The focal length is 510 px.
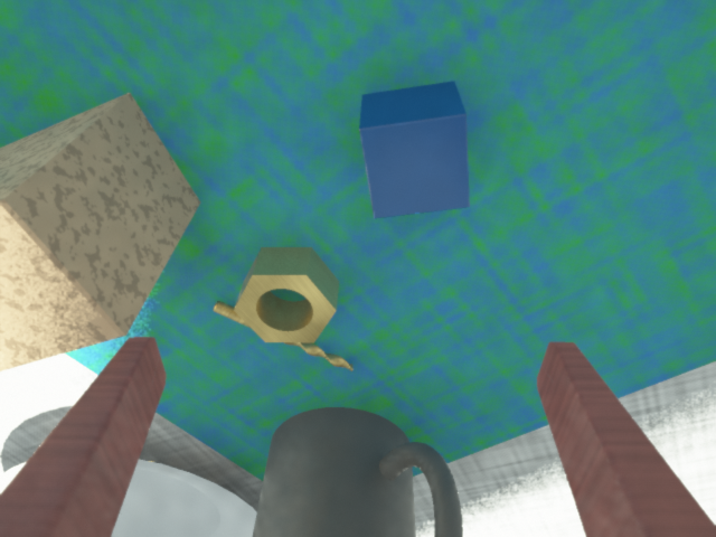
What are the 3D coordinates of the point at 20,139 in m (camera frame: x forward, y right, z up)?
(0.165, -0.108, 0.041)

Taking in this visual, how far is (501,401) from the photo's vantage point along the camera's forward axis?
0.773 ft

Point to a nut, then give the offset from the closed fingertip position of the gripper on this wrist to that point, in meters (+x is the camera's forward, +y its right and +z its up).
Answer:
[285, 313], offset (0.079, -0.026, 0.004)

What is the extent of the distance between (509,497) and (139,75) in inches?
10.69

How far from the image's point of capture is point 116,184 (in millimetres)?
138

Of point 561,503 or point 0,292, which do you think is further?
point 561,503

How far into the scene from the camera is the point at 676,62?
0.145 m

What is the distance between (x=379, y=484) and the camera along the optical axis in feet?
0.713

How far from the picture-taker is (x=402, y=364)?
8.79 inches

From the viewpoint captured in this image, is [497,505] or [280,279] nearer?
[280,279]

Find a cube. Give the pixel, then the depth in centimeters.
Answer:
(415, 150), 13.5 centimeters

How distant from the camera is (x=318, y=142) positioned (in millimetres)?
163

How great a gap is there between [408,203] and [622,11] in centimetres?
7.6

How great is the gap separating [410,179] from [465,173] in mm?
15

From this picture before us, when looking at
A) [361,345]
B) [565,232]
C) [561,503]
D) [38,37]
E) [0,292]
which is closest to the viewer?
[0,292]

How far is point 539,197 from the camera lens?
172 millimetres

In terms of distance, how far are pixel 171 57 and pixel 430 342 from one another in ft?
0.463

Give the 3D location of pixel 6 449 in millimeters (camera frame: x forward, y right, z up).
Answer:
(275, -188, -97)

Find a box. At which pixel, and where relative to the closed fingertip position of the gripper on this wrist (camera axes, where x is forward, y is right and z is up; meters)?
[84, 229], offset (0.003, -0.063, 0.030)

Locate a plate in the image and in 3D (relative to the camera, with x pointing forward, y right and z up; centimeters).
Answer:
(175, 505), at (29.5, -10.5, -13.6)

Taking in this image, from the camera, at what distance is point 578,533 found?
12.07 inches
